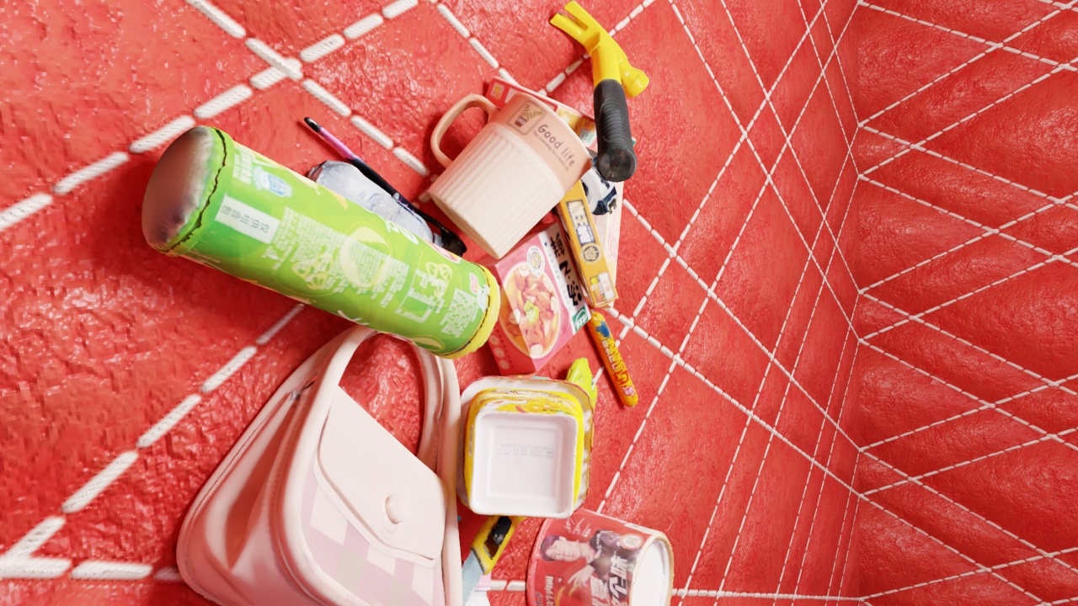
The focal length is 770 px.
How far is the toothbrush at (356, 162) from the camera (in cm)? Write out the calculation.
Edge pixels: (304, 122), (466, 252)
Actual size parallel to the image plane ≈ 15.5 cm
Size in pixels = √((466 − 304)² + (252 − 122)²) = 208 px
Depth = focal length × actual size ÷ size in pixels = 770 × 15.5 ÷ 208 = 57.4 cm
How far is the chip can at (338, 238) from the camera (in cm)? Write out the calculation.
Edge pixels: (153, 172), (487, 339)
Actual size parallel to the image plane ≈ 22.7 cm
Size in pixels = √((487 − 153)² + (339 − 172)²) = 373 px
Depth = focal length × actual size ÷ size in pixels = 770 × 22.7 ÷ 373 = 46.9 cm
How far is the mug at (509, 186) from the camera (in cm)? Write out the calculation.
Edge pixels: (444, 213), (552, 108)
Actual size parallel to the image plane ≈ 11.9 cm
Size in pixels = √((552 − 444)² + (213 − 108)²) = 151 px
Depth = focal length × actual size ÷ size in pixels = 770 × 11.9 ÷ 151 = 60.7 cm
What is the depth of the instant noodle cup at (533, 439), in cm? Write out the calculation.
Edge pixels: (525, 378), (525, 516)
Actual size parallel to the image plane ≈ 10.9 cm
Size in pixels = 516 − 378 = 138 px
Depth = focal length × actual size ÷ size in pixels = 770 × 10.9 ÷ 138 = 60.8 cm
